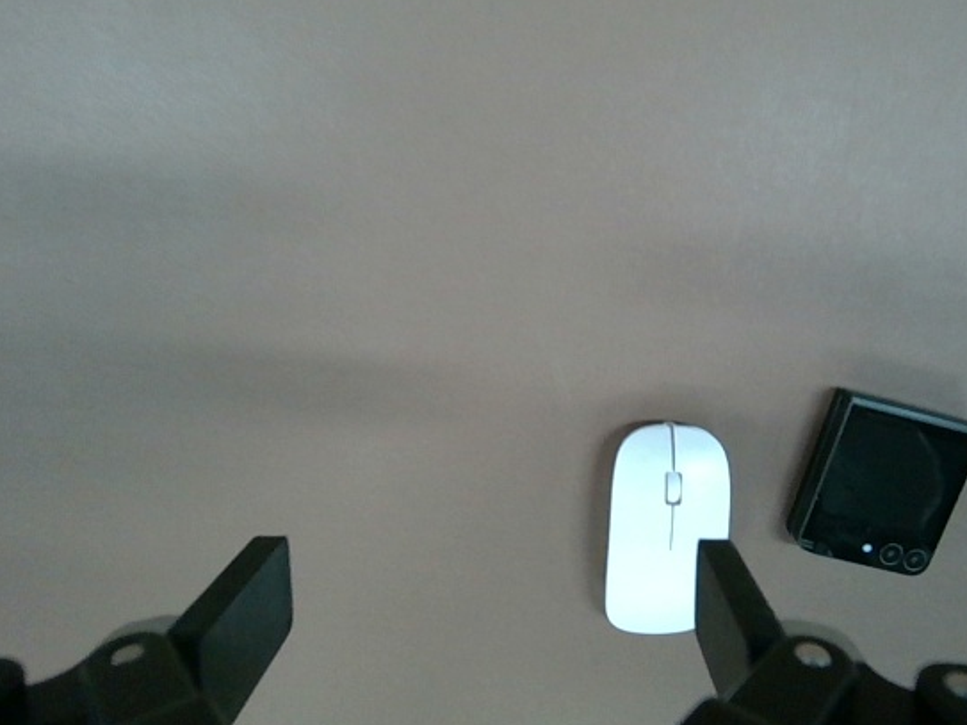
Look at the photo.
Input: I'm about to grab the black folded phone. How wide is it in cm? A rough figure will do.
Output: 8 cm
Input: Depth estimate for the white oval mouse, please. Answer in cm. A rough figure will do.
Output: 32 cm
